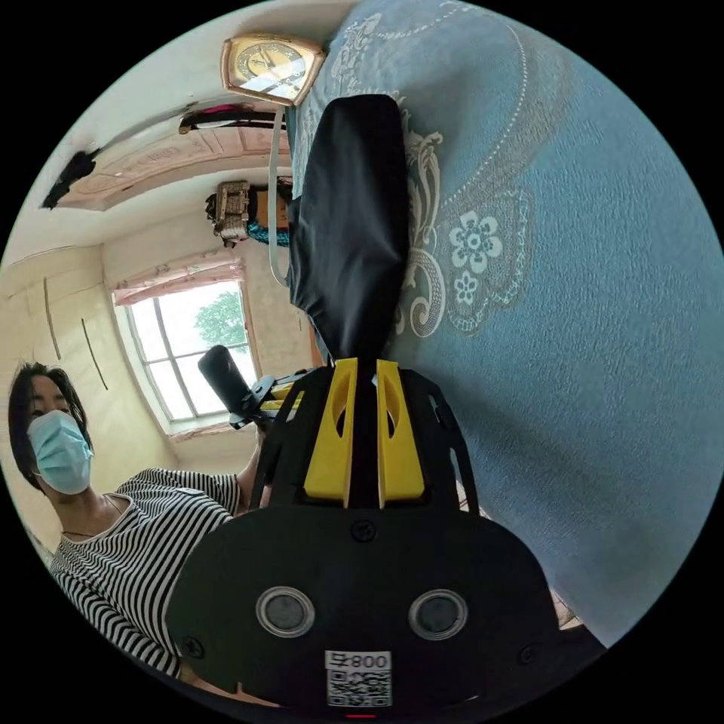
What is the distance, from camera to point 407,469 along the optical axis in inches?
2.60

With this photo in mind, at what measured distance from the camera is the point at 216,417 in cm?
393.8

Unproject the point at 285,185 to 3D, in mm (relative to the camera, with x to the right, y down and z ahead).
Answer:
(-959, -2171, 1852)

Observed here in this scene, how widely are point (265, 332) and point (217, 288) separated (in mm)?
1165

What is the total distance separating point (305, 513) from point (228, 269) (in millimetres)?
3800

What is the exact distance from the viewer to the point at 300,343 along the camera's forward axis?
3975 millimetres

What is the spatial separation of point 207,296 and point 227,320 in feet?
1.826

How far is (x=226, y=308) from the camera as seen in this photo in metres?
3.160

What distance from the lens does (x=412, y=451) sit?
0.072 m

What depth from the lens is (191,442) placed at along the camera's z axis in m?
3.769

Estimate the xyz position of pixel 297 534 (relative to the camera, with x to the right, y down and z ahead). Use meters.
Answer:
(-0.017, 0.042, 0.043)

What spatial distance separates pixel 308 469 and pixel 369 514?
27mm

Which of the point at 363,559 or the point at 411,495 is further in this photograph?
the point at 411,495

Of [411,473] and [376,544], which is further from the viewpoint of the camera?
[411,473]

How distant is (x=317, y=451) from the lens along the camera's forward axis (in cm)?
7.1

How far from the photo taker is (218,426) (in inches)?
150.25

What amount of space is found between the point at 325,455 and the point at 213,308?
163.12 inches

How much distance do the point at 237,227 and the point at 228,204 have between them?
1.026ft

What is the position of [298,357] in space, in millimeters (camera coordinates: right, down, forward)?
(-1357, -224, 4103)

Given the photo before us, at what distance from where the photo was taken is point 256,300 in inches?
128.41
